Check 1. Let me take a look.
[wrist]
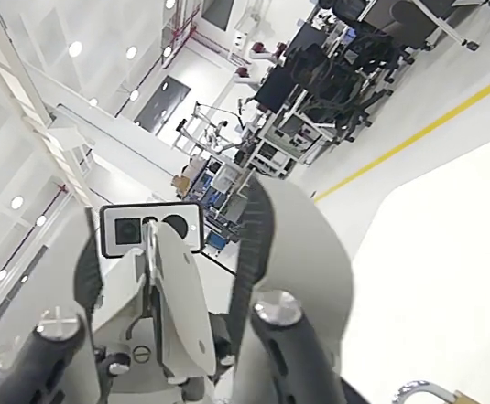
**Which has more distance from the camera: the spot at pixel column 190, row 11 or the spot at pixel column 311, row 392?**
The spot at pixel column 190, row 11

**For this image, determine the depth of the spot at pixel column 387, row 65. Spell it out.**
Four hundred ninety-eight centimetres

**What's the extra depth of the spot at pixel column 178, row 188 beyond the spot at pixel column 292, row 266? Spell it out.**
Five hundred sixty-four centimetres

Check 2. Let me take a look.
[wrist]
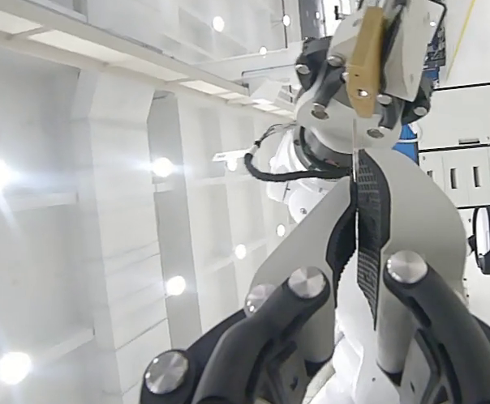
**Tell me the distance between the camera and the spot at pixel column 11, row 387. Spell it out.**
Three hundred ninety-one centimetres

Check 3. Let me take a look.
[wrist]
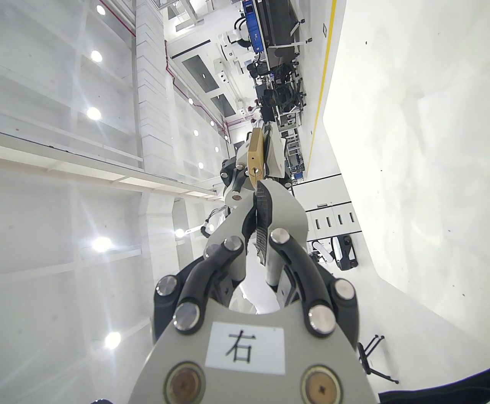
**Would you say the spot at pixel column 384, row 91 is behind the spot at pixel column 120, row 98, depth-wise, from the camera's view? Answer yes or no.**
No

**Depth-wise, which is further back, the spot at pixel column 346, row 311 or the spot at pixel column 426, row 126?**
The spot at pixel column 426, row 126

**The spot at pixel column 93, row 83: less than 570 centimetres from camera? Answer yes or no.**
Yes

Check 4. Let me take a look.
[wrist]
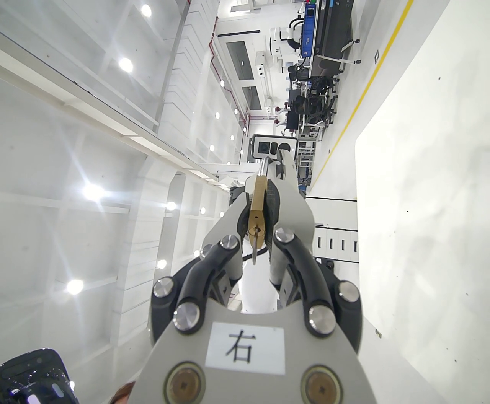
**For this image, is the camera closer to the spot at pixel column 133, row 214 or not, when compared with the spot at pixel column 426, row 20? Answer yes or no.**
No

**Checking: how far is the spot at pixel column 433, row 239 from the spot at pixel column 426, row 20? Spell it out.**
Two hundred two centimetres

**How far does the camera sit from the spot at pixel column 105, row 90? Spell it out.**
Three hundred three centimetres

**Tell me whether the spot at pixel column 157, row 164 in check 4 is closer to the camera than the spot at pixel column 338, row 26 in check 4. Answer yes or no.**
No

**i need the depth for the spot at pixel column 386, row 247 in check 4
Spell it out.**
Forty-two centimetres

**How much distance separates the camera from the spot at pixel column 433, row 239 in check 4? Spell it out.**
Twenty-eight centimetres

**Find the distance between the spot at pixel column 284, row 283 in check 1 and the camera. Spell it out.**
Eleven centimetres

